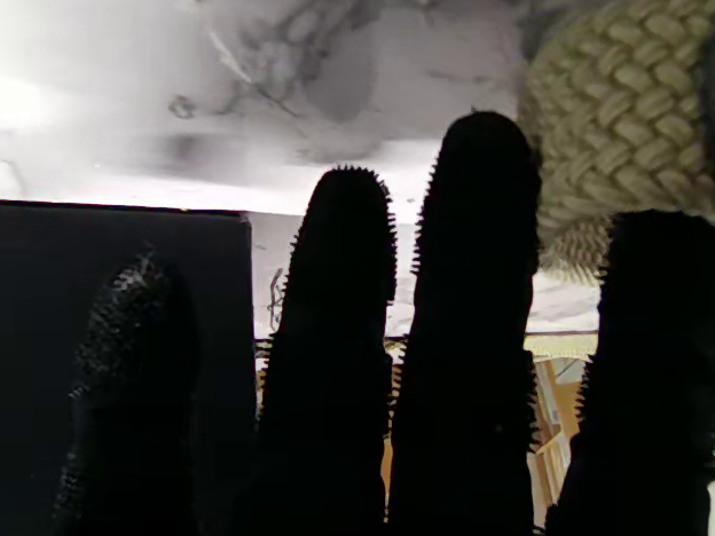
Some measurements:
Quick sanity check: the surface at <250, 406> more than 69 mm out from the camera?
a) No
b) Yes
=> b)
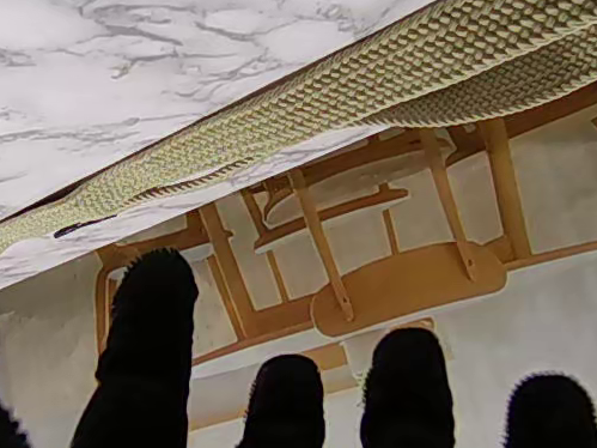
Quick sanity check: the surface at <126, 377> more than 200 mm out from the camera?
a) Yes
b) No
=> b)
